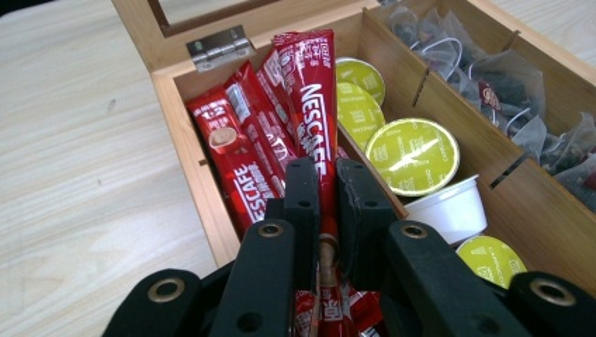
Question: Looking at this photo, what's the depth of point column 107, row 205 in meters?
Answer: Somewhere near 0.223 m.

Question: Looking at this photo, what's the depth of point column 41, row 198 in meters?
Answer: Somewhere near 0.228 m.

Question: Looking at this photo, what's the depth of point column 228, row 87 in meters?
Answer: Somewhere near 0.196 m.

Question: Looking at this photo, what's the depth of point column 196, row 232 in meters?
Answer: Somewhere near 0.209 m.

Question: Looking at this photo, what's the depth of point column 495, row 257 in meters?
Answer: Somewhere near 0.146 m.

